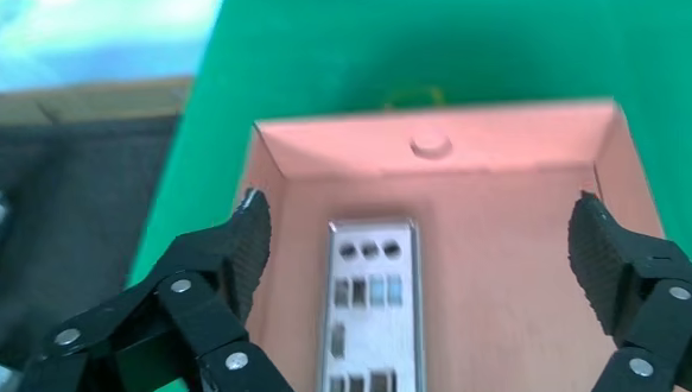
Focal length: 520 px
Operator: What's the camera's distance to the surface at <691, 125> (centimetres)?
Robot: 27
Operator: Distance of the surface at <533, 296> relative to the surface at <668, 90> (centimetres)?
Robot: 15
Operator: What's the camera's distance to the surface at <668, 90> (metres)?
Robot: 0.28
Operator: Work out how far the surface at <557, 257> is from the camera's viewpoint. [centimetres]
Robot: 26
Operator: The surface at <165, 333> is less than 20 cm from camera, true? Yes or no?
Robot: Yes
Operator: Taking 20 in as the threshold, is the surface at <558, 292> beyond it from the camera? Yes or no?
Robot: No
